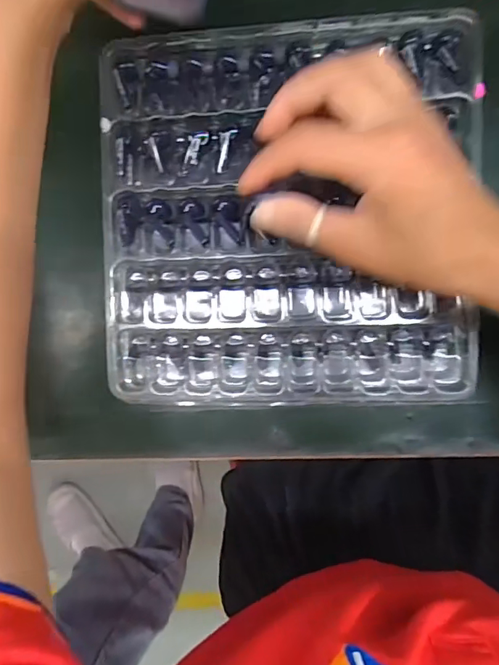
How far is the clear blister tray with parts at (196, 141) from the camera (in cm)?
32.3
